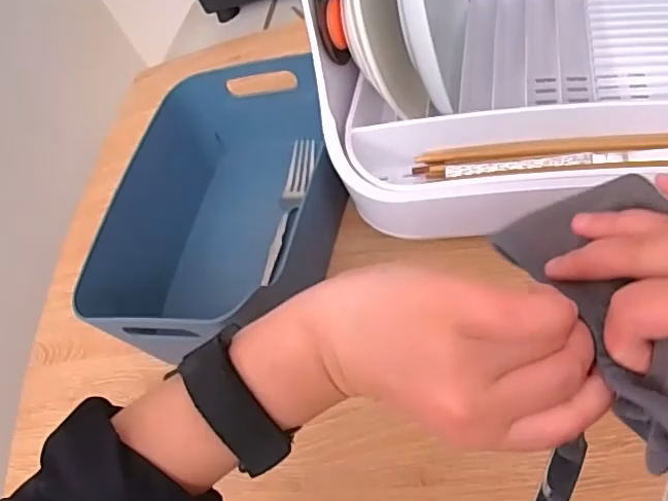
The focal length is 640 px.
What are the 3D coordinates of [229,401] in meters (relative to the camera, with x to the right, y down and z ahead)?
(-0.045, 0.060, 0.254)

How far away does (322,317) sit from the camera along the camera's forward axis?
0.261m

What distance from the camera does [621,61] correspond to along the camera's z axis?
472 millimetres

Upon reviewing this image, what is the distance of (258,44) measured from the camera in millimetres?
765

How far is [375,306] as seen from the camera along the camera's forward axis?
250 millimetres

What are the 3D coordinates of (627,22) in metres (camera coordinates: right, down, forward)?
(0.243, -0.216, 0.498)

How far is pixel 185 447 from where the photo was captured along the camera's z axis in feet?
0.828

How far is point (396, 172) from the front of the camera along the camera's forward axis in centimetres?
47.1

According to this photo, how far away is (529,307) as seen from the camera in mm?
212

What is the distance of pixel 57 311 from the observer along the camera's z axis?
0.617 metres

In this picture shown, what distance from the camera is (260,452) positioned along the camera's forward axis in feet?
0.835
